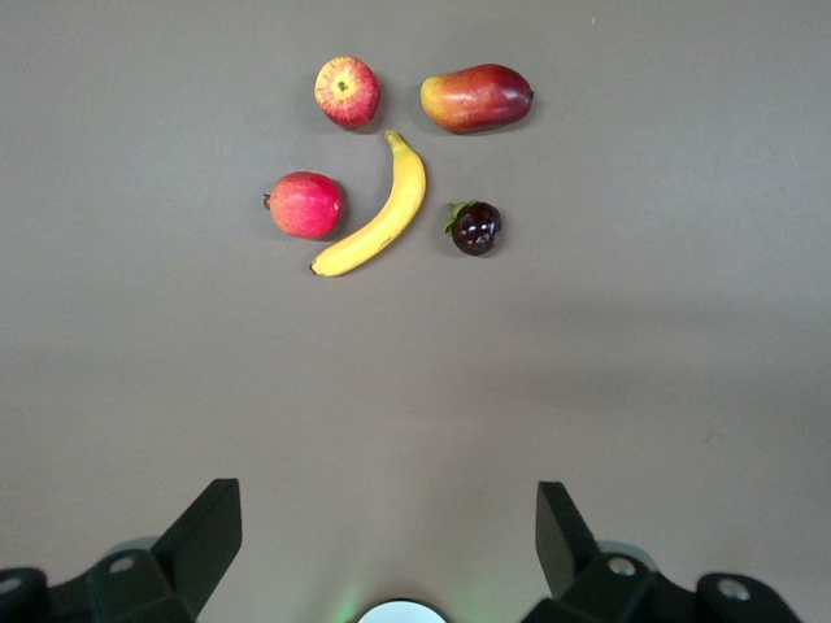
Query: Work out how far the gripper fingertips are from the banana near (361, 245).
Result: 17.7 in
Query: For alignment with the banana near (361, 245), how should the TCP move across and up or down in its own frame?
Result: left: 2.3 in / up: 4.2 in
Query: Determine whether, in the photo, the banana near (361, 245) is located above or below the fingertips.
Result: above
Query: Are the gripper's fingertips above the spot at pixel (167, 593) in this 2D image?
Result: yes
